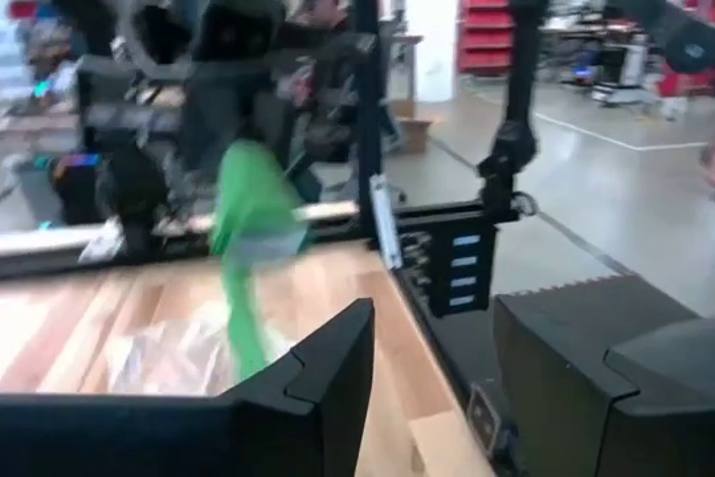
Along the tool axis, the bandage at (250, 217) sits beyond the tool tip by 0.09 metres.
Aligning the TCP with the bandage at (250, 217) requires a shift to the left.
